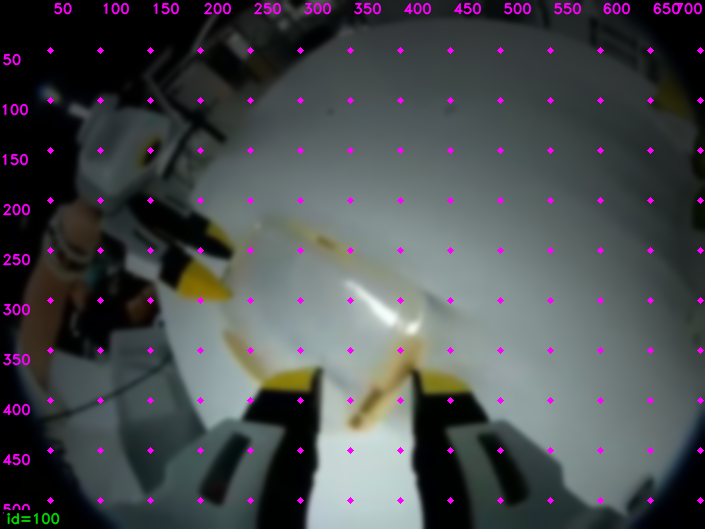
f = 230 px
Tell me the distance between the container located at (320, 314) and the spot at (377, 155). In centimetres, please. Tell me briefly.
About 19.5 centimetres, straight-line.

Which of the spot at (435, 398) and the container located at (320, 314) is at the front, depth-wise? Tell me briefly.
Looks like the spot at (435, 398).

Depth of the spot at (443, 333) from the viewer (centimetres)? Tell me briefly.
I'd estimate 17.1 centimetres.

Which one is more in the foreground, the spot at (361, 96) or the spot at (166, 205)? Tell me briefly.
The spot at (166, 205) sits closer.

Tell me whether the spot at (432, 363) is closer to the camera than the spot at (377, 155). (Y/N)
Y.

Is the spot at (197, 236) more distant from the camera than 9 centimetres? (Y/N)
Y.

